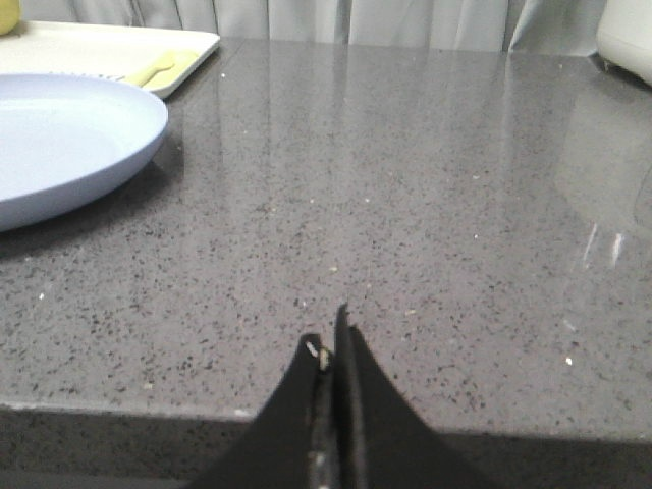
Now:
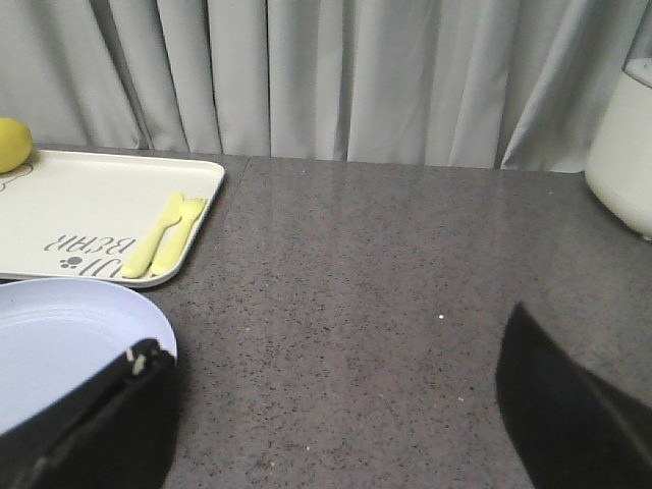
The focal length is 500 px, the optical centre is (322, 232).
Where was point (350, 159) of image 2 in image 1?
[352, 42]
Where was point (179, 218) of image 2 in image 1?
[172, 65]
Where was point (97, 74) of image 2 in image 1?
out of view
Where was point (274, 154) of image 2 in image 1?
[272, 36]
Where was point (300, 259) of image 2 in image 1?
[299, 95]
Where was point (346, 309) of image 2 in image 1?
[350, 125]
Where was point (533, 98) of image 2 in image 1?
out of view
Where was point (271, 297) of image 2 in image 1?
[269, 115]
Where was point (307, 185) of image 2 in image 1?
[306, 56]
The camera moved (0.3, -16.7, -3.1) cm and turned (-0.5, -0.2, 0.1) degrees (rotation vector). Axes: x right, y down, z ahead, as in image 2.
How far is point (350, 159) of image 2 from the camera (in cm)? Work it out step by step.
Same point in image 1: (352, 42)
Lens distortion: small
With the camera's turn undone = (352, 42) rotated by (0.5, 0.2, -0.1) degrees = (354, 37)
Parallax in y = 37 − 159 = -122 px
Pixels from centre = 37 − 232 = -195 px
Depth = (focal length × move down − pixels from centre × move ahead) ÷ parallax = (500 × (-16.7) − (-195) × (-3.1)) ÷ (-122) = (-8350 − 604.5) ÷ (-122) = -8954.5 ÷ (-122) = 73.4 cm
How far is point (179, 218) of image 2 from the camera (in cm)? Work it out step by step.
Same point in image 1: (172, 65)
Lens distortion: small
With the camera's turn undone = (172, 65) rotated by (0.5, 0.2, -0.1) degrees = (173, 61)
Parallax in y = 61 − 218 = -157 px
Pixels from centre = 61 − 232 = -171 px
Depth = (focal length × move down − pixels from centre × move ahead) ÷ parallax = (500 × (-16.7) − (-171) × (-3.1)) ÷ (-157) = (-8350 − 530.1) ÷ (-157) = -8880.1 ÷ (-157) = 56.6 cm
